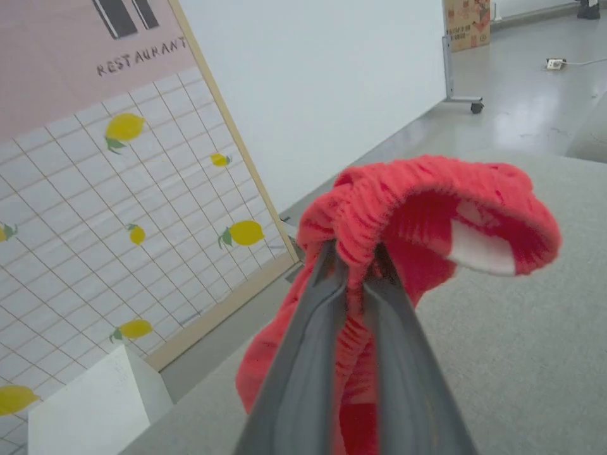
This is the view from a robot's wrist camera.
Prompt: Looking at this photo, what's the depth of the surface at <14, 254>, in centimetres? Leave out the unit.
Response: 59.6

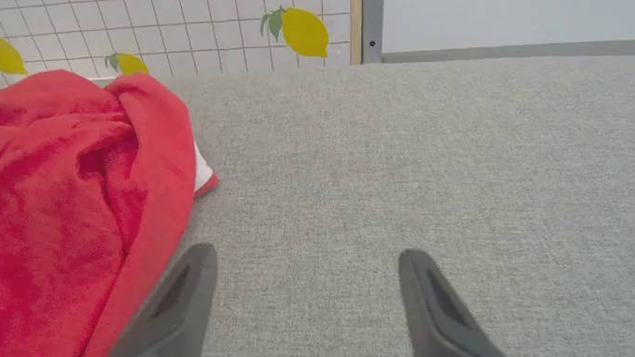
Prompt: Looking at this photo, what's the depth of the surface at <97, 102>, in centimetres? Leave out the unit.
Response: 23.0

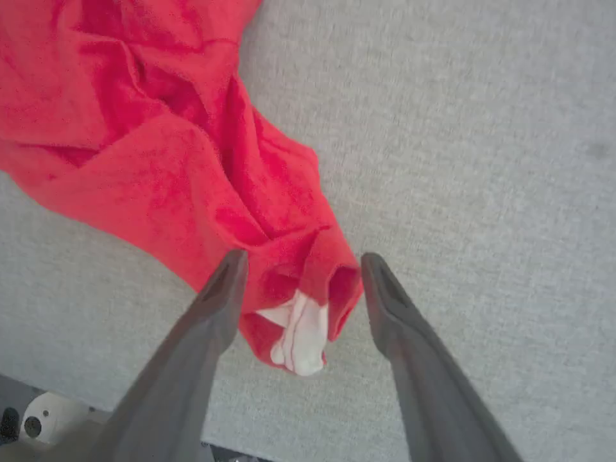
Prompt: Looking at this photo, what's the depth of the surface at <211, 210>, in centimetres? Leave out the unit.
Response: 13.0

